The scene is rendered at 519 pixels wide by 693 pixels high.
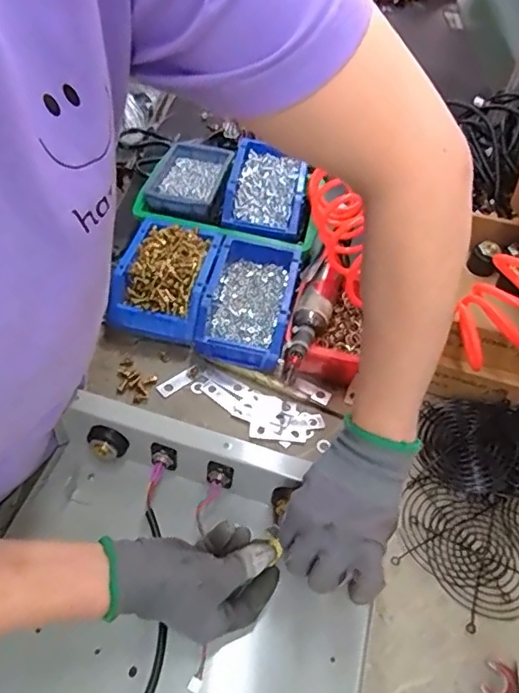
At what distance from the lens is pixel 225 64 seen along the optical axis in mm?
257

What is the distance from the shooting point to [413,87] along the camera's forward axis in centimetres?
28.3

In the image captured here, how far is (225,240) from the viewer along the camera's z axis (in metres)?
0.686

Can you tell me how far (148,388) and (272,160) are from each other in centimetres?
37.5

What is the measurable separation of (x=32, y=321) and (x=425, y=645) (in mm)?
428

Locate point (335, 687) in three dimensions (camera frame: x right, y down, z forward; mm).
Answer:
(61, 274, 428)

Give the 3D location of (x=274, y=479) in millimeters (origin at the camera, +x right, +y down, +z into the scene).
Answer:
(13, 120, 481)

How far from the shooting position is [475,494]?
558 mm

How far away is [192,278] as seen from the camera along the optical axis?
62.4 centimetres

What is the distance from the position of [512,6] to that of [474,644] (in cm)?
202.7

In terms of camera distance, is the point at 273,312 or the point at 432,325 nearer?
the point at 432,325

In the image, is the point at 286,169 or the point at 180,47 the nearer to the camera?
the point at 180,47

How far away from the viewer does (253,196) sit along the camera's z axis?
716mm

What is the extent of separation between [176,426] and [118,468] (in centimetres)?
9.1

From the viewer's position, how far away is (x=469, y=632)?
1.563ft

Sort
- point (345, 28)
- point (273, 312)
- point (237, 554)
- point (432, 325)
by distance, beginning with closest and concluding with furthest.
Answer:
point (345, 28), point (432, 325), point (237, 554), point (273, 312)

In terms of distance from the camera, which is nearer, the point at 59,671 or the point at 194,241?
the point at 59,671

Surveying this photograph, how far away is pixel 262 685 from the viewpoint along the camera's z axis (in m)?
0.434

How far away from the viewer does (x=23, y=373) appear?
1.017 ft

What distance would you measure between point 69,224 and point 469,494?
0.482 meters

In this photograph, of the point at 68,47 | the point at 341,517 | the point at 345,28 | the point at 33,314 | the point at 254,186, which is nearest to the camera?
the point at 68,47

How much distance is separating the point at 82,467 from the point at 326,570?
0.866 feet

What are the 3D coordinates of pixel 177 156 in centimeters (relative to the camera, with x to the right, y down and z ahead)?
(-12.1, -28.1, 78.6)
